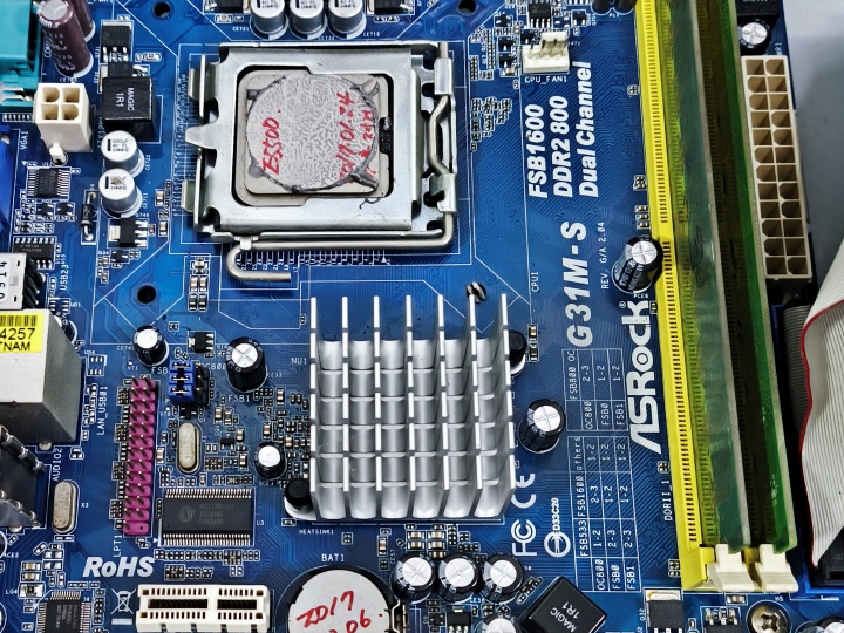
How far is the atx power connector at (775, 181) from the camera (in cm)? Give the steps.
Opposite edges: (764, 54), (789, 281)
Actual size ≈ 4.9 cm
Apparent size = sqrt((789 - 764)^2 + (281 - 54)^2) = 228 px
Focal length ≈ 1180 px
Depth = focal length * actual size / apparent size = 1180 * 4.9 / 228 = 25.4 cm
